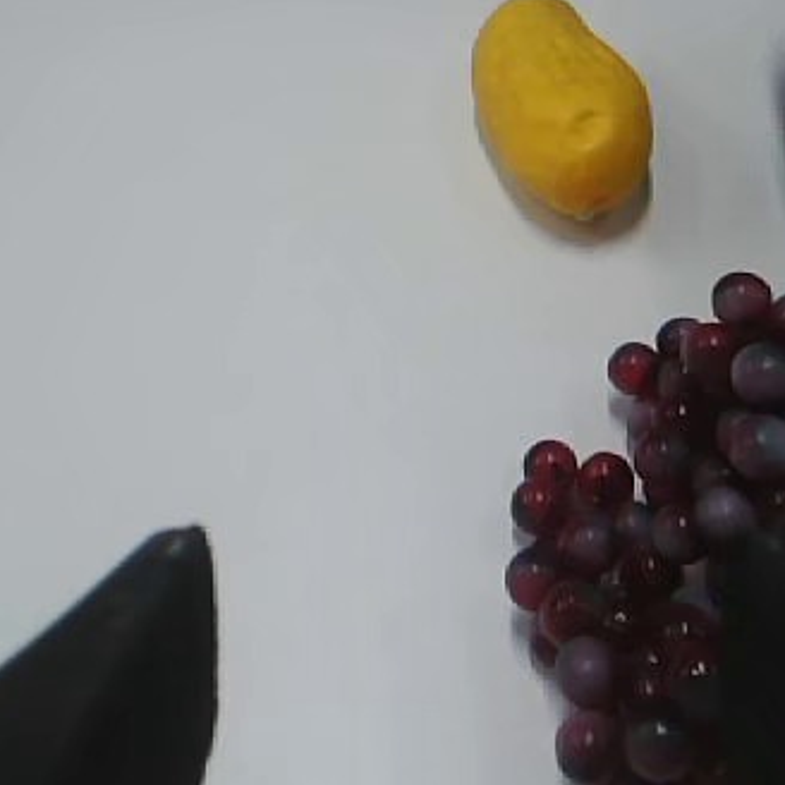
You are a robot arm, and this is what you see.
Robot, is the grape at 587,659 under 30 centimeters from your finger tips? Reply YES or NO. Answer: YES
